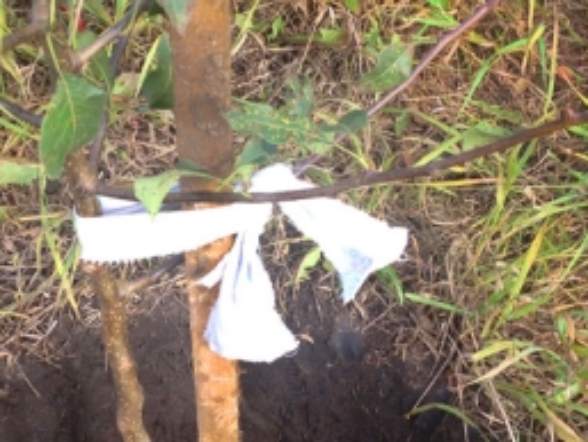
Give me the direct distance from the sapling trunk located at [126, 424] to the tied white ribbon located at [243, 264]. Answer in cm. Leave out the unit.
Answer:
21.6
